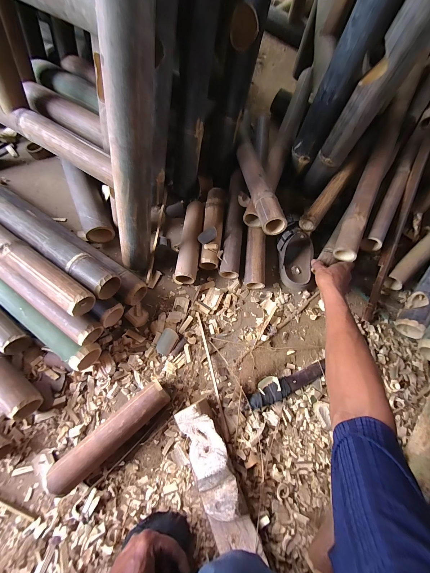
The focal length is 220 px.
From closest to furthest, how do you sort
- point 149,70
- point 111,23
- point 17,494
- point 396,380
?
point 111,23, point 149,70, point 17,494, point 396,380

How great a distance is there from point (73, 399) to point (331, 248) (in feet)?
2.364

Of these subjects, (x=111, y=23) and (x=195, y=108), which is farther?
(x=195, y=108)

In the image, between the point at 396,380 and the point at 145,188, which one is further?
the point at 396,380

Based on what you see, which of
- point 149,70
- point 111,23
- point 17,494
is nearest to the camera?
point 111,23

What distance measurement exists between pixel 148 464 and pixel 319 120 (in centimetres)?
86.4

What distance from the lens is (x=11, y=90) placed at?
45.5 centimetres

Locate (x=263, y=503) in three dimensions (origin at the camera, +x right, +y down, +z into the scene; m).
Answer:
(0.097, 0.430, 0.439)

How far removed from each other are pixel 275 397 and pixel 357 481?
0.910 feet

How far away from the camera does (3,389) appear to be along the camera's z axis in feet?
1.411

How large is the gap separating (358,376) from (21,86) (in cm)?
84.2

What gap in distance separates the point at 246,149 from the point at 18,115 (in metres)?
0.526

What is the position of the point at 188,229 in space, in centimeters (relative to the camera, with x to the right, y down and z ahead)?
(-7.1, -15.5, 60.5)

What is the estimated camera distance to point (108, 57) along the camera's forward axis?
293mm

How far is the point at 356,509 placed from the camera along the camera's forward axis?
0.205 metres

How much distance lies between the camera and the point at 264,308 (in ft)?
1.934

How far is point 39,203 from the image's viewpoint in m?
0.679

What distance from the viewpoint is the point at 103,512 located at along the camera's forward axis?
0.418 metres

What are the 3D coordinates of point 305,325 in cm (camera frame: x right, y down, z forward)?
(23.3, 10.0, 57.1)

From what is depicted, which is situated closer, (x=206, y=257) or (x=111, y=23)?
(x=111, y=23)

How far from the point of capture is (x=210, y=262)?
0.587 meters

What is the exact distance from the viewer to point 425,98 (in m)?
0.733

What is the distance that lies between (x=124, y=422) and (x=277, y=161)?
736 mm
